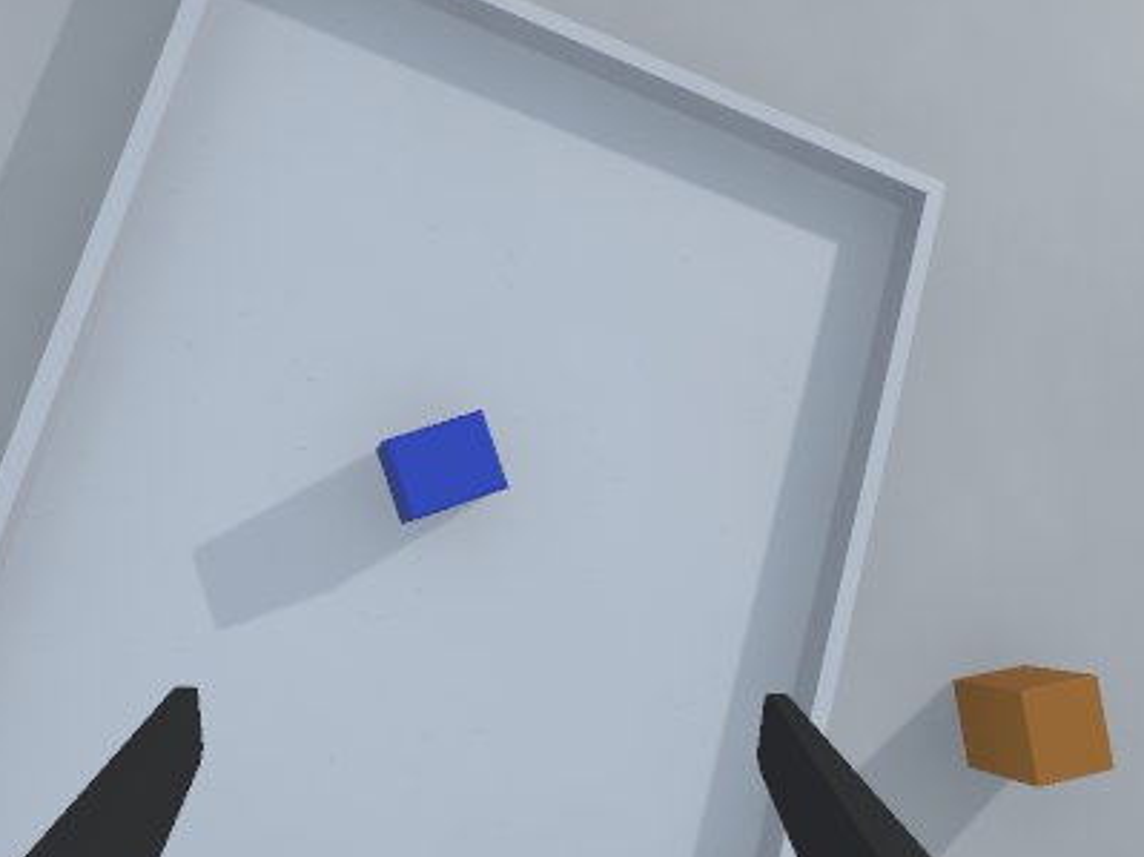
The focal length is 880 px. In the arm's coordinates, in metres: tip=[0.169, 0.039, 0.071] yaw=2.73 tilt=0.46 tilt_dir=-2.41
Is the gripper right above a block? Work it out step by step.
Block: pixel (440, 465)
Going straight down, the gripper lands at: (407, 661)
Gap right in the image ≈ 0.005 m
Gap up in the image ≈ 0.049 m
Image right, in the arm's axes = (cos(yaw), sin(yaw)) = (cos(2.73), sin(2.73)) = (-0.916, 0.400)
Image up, in the arm's axes = (-sin(yaw), cos(yaw)) = (-0.400, -0.916)
Move = gap right · image right + gap up · image up = 0.005 · (-0.916, 0.400) + 0.049 · (-0.400, -0.916) = (-0.024, -0.043) m
New position = tip + move = (0.169, 0.039) + (-0.024, -0.043) = (0.145, -0.004) m
Distance to move = √((-0.024)² + (-0.043)²) = 0.049 m
Lined up (within 0.02 m)? 0.049 ≥ 0.02, so no
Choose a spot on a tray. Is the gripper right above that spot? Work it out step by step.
Tray: pixel (457, 695)
Going straight down, the gripper lands at: (407, 661)
Gap right in the image ≈ 0.013 m
Gap up in the image ≈ -0.008 m
Image right, in the arm's axes = (cos(yaw), sin(yaw)) = (cos(2.73), sin(2.73)) = (-0.916, 0.400)
Image up, in the arm's axes = (-sin(yaw), cos(yaw)) = (-0.400, -0.916)
Move = gap right · image right + gap up · image up = 0.013 · (-0.916, 0.400) + (-0.008) · (-0.400, -0.916) = (-0.009, 0.013) m
New position = tip + move = (0.169, 0.039) + (-0.009, 0.013) = (0.160, 0.052) m
Distance to move = √((-0.009)² + 0.013²) = 0.016 m
Lined up (within 0.02 m)? 0.016 < 0.02, so yes
